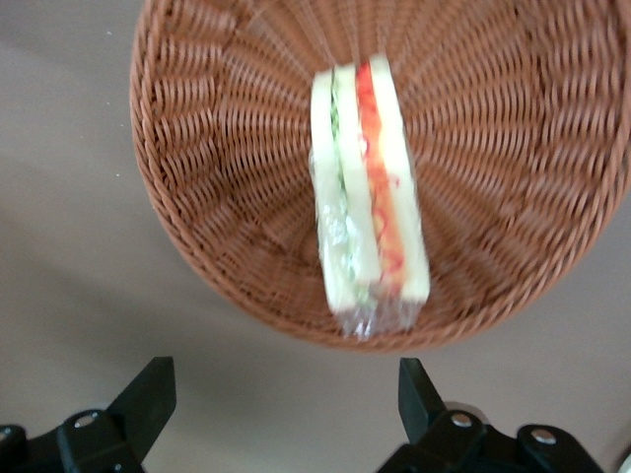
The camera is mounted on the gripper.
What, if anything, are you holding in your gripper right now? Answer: Your gripper is open and isn't holding anything.
Which one is deeper in the image, the sandwich at (367, 197) or the point at (524, 449)? Answer: sandwich at (367, 197)
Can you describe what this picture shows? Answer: A wrapped sandwich with red and green filling lies in a round brown woven basket on a grey surface, with two black gripper jaws at the bottom of the view.
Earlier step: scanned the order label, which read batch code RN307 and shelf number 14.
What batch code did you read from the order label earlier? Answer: The batch code was RN307.
Find out if the basket at (218, 177) is farther than 5 inches from the camera Answer: yes
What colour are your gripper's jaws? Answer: Your gripper's jaws are black.
Taking 20 inches as the threshold, is the point at (608, 34) beyond it from the camera? Answer: no
